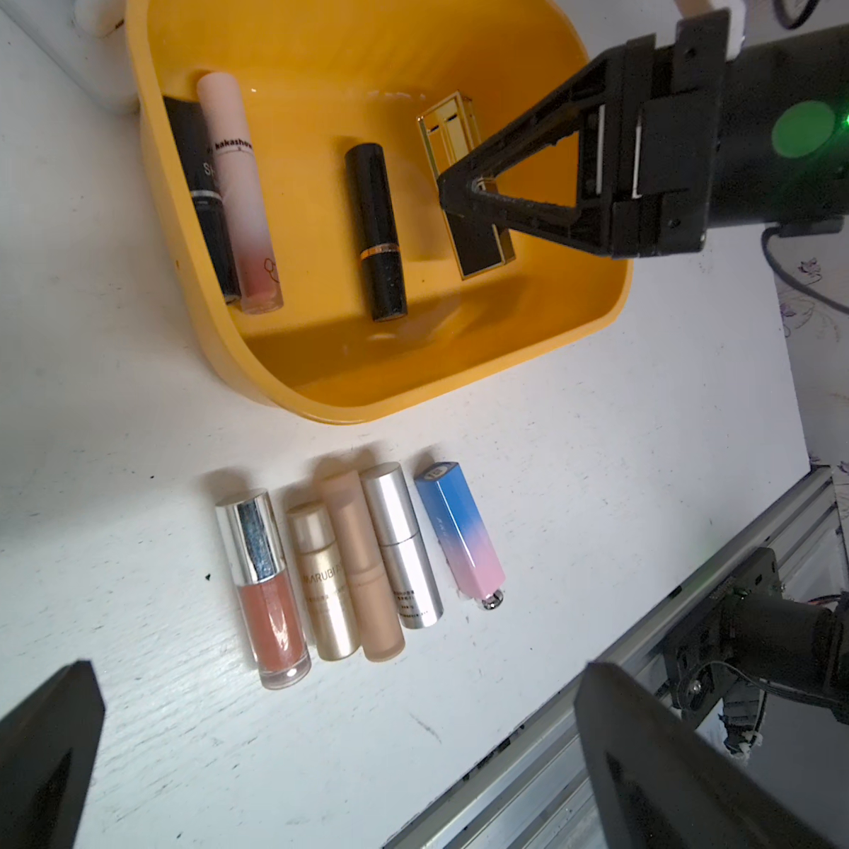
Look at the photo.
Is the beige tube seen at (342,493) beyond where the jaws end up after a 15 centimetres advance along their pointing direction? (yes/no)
No
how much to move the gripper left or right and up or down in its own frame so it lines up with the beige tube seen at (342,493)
Left by 0.6 centimetres; down by 4.0 centimetres
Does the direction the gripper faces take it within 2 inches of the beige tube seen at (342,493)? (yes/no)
Yes
